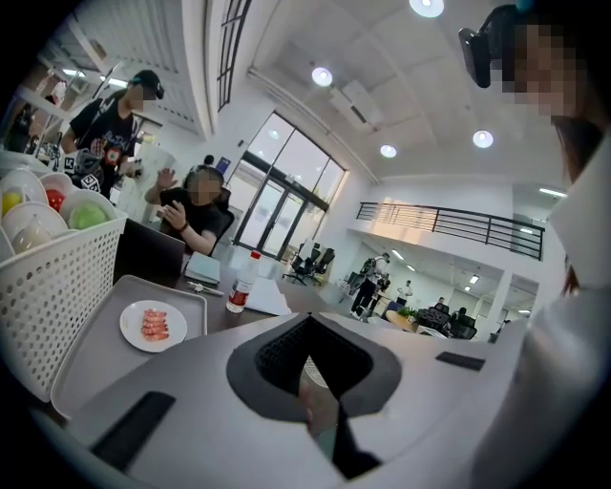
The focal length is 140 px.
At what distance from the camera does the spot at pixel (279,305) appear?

62 centimeters

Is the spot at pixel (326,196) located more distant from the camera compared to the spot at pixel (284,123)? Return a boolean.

True

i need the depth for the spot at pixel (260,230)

440 centimeters

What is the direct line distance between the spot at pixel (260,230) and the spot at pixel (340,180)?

366 centimeters

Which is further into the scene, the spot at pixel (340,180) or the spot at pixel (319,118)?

The spot at pixel (340,180)

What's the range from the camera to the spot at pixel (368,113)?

296 centimeters

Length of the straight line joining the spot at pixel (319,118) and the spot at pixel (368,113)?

151 centimeters

